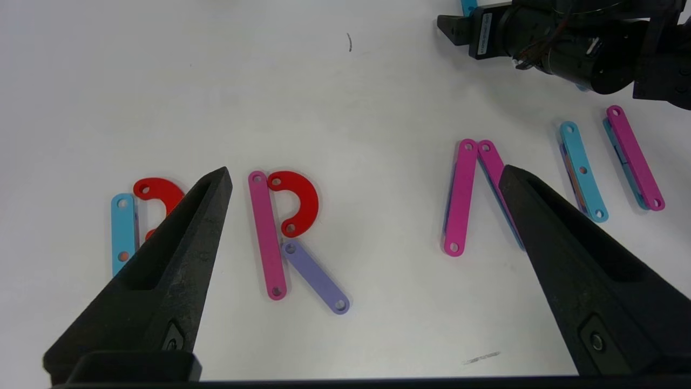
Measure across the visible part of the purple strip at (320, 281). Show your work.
Actual size ~ 8.8 cm
Edge pixels: (285, 242), (346, 311)
Apparent size = sqrt((346 - 285)**2 + (311 - 242)**2) = 92 px
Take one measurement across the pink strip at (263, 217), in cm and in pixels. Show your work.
Actual size ~ 13.1 cm
Edge pixels: (255, 170), (278, 300)
Apparent size = sqrt((278 - 255)**2 + (300 - 170)**2) = 132 px
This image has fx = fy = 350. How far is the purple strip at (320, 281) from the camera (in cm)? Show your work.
Distance = focal length * actual size / apparent size = 350 * 8.8 / 92 = 33.5 cm
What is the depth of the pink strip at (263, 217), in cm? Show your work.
Distance = focal length * actual size / apparent size = 350 * 13.1 / 132 = 34.7 cm
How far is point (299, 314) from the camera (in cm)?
32.7
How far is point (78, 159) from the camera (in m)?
0.357
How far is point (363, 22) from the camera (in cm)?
44.8
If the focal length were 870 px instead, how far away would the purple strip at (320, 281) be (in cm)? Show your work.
Distance = focal length * actual size / apparent size = 870 * 8.8 / 92 = 83.2 cm
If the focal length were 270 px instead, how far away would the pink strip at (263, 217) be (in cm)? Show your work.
Distance = focal length * actual size / apparent size = 270 * 13.1 / 132 = 26.8 cm
